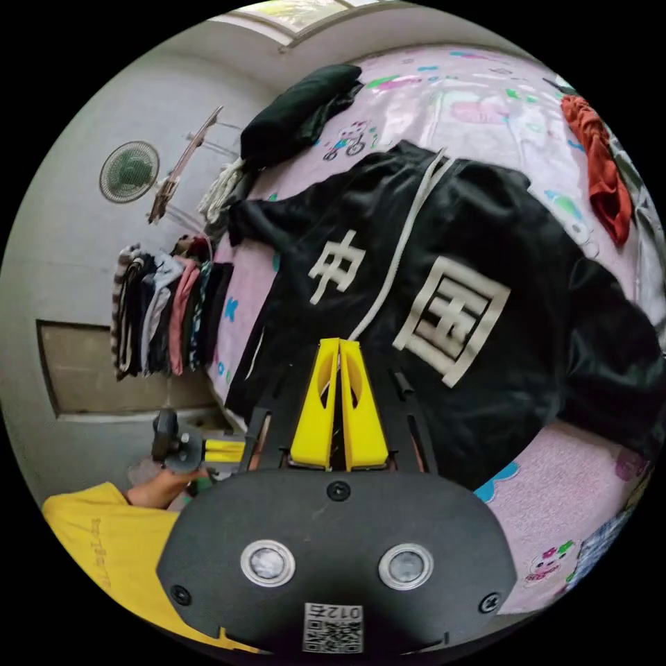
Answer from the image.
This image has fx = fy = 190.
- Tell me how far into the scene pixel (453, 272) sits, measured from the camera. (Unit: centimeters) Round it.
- 19 centimeters
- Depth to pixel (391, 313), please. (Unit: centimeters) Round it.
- 23 centimeters
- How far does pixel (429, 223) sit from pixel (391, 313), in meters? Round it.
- 0.12 meters
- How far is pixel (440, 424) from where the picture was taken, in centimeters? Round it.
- 18 centimeters
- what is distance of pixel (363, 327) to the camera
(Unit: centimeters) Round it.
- 25 centimeters
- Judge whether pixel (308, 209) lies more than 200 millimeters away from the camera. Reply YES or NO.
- YES
